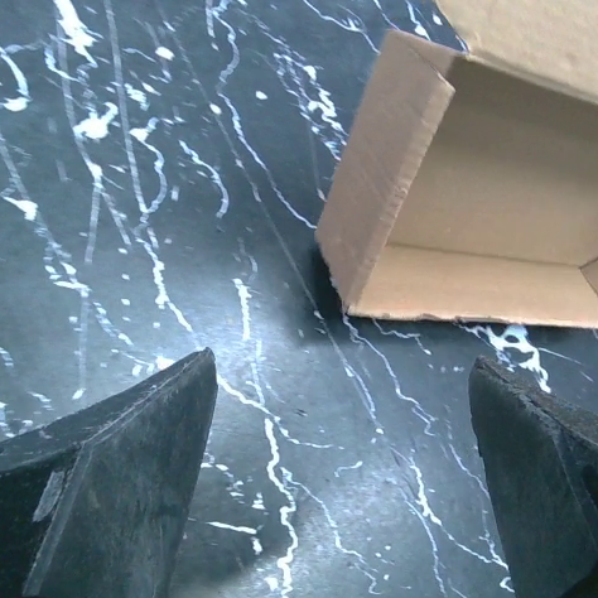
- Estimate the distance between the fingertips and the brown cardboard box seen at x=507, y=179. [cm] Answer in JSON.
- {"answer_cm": 14.0}
